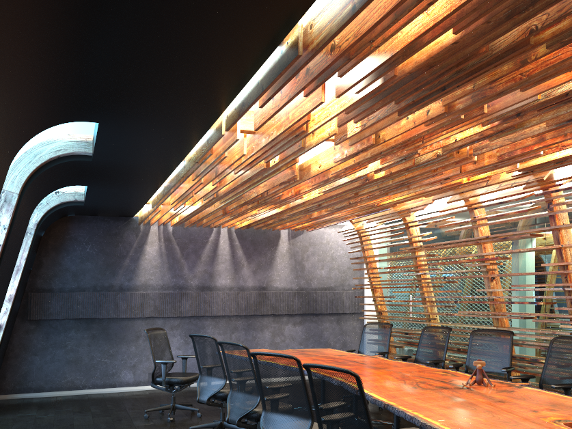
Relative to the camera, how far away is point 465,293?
9.85 metres

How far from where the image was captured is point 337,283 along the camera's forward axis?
12487 mm

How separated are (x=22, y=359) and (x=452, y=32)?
960 centimetres

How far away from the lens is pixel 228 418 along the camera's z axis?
603cm

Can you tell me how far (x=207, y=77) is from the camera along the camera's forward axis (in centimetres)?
403

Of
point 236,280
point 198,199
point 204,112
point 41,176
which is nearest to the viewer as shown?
point 204,112

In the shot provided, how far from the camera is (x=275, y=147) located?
5395mm

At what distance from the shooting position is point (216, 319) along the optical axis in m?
11.6

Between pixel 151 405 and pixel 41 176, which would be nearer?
pixel 41 176

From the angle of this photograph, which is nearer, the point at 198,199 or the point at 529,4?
the point at 529,4

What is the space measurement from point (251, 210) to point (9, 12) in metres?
6.62

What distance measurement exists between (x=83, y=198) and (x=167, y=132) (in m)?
4.64

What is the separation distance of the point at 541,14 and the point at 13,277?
8.26 meters

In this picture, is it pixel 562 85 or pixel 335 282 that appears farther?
pixel 335 282

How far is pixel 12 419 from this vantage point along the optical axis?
337 inches

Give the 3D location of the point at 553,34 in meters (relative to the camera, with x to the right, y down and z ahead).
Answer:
(1.41, -0.94, 3.00)

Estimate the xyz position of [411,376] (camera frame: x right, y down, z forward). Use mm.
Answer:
(1273, 1631, 6289)

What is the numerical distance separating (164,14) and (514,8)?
5.93ft

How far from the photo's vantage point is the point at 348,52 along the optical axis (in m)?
3.34

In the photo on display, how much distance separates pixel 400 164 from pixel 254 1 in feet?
10.8

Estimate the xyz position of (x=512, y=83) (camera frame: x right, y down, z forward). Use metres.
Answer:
(1.45, -0.83, 3.69)

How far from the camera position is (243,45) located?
139 inches

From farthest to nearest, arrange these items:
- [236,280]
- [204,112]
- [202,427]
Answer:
[236,280], [202,427], [204,112]
